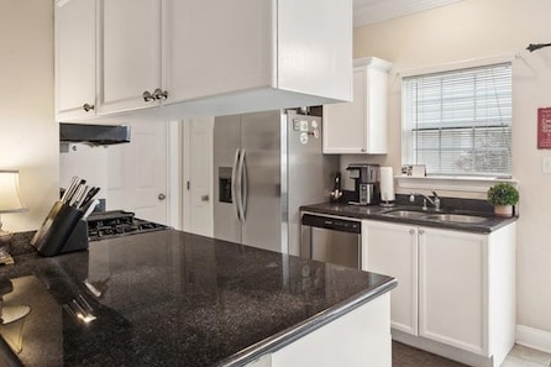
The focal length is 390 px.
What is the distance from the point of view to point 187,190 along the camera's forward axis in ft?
14.7

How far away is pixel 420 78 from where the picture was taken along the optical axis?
3232 millimetres

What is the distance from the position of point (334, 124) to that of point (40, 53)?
2.26 m

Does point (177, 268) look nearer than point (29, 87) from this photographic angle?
Yes

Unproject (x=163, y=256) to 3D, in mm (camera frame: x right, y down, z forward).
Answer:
(-467, 305, 1708)

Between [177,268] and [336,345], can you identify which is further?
[177,268]

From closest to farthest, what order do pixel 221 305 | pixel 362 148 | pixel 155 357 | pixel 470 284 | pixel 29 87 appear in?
pixel 155 357 → pixel 221 305 → pixel 29 87 → pixel 470 284 → pixel 362 148

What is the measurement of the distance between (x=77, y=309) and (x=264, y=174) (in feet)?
7.14

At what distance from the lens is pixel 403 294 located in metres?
2.75

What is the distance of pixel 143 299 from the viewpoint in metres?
1.21

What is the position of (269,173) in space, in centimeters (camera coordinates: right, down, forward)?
(-4, -8, 320)

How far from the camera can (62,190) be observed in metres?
2.40

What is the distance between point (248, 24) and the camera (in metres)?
1.06

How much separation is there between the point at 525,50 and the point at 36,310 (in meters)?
3.16

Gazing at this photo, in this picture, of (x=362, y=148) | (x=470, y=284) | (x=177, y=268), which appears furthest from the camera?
(x=362, y=148)

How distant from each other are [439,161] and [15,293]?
2936 millimetres

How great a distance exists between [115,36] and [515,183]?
273 cm

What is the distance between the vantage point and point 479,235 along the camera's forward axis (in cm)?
237

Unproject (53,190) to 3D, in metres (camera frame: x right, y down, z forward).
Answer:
(-1.06, 0.03, 1.97)

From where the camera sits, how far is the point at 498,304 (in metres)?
2.49

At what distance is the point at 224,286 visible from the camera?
1322 millimetres

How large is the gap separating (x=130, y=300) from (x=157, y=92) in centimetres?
69

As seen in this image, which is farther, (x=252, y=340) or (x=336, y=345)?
(x=336, y=345)
